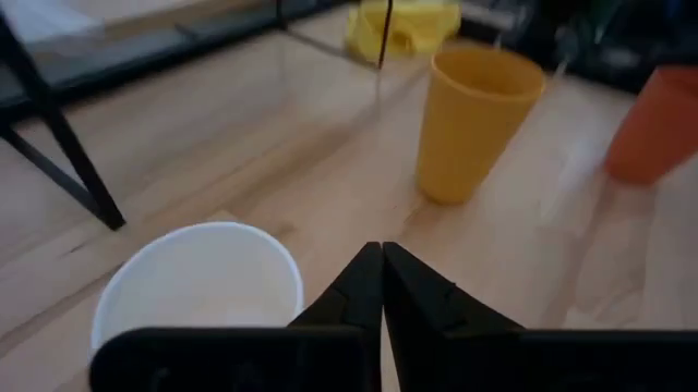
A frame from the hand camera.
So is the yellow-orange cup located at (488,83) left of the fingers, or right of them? Right.
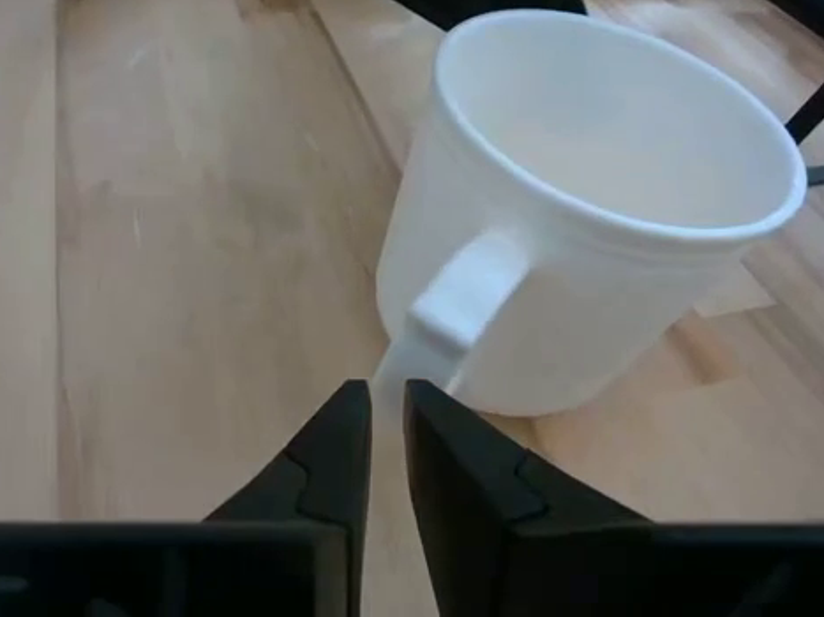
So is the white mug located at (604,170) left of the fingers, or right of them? Right.
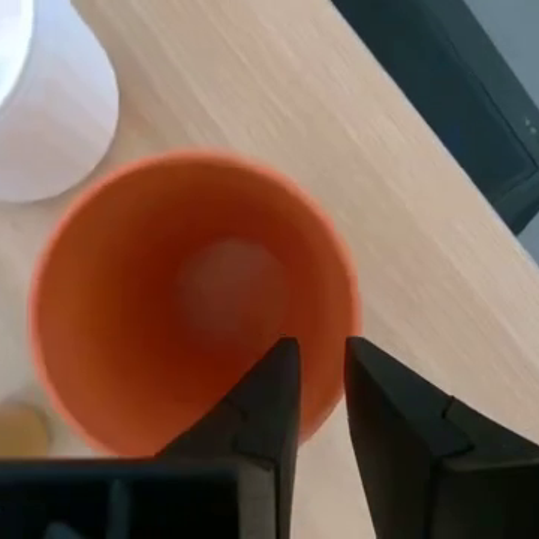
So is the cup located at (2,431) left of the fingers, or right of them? Left.
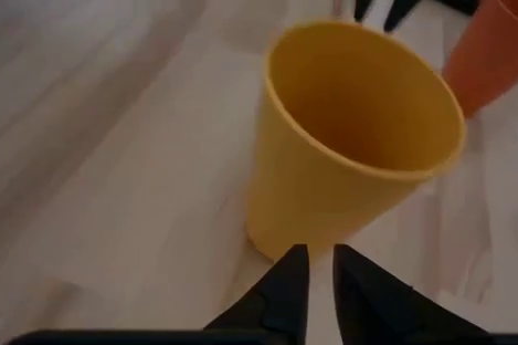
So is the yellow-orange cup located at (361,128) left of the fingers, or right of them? Right.
